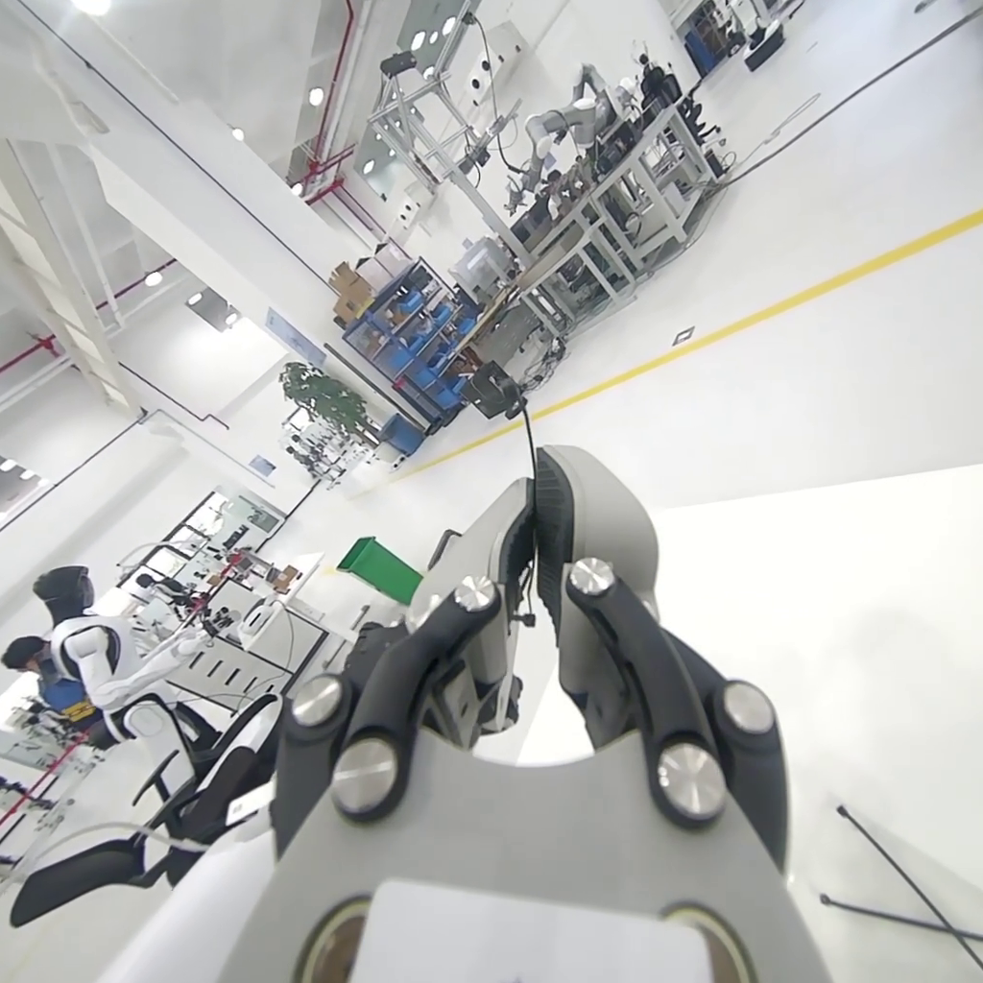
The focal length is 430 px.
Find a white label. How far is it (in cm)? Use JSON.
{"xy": [438, 948], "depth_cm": 4.4}
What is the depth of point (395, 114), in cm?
359.1
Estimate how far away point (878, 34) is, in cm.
330.0
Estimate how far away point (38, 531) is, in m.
5.031
